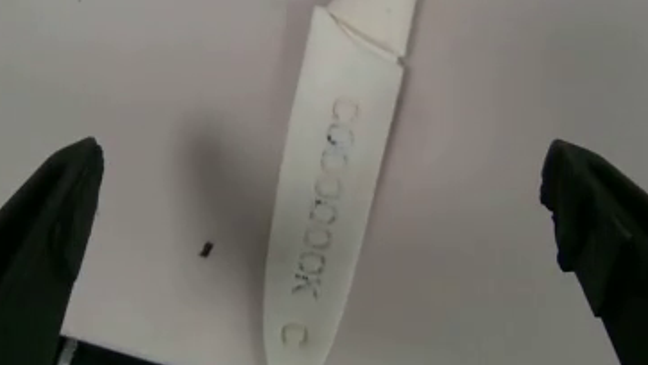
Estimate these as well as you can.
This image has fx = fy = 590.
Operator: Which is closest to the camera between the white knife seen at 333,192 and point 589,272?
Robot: Point 589,272.
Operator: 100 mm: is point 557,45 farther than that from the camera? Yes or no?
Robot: Yes.
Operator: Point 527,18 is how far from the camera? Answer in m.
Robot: 0.169 m.
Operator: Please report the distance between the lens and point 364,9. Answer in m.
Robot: 0.157 m.
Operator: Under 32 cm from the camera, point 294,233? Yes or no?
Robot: Yes.
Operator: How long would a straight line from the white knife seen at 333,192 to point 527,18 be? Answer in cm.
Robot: 7.4 cm.
